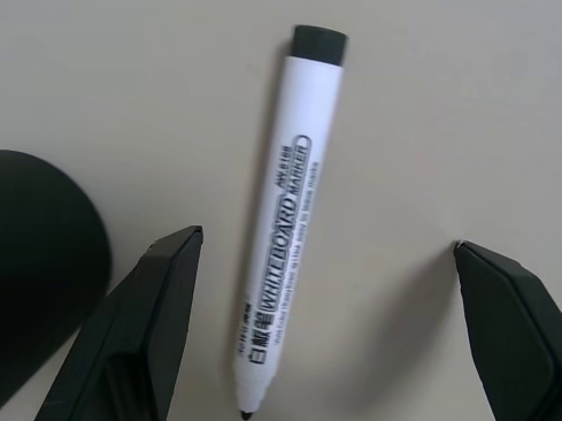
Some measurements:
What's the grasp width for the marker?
1.5 cm

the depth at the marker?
12.2 cm

